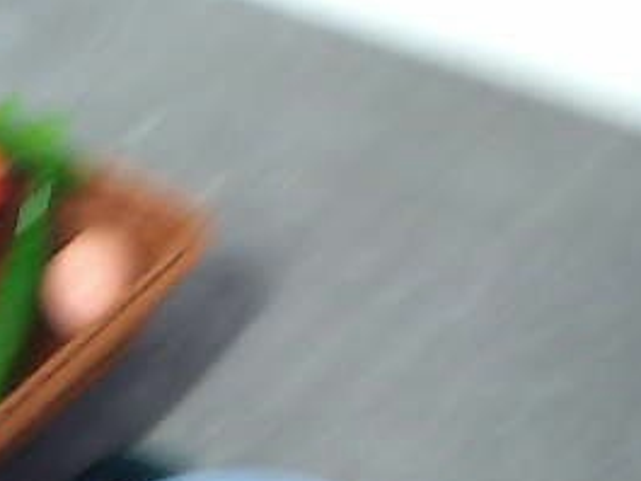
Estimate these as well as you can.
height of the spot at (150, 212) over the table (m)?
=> It's 0.062 m up.
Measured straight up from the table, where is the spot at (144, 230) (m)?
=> Its height is 0.055 m.
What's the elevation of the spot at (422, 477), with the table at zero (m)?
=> It's 0.000 m up.
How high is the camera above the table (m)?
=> It's 0.399 m up.
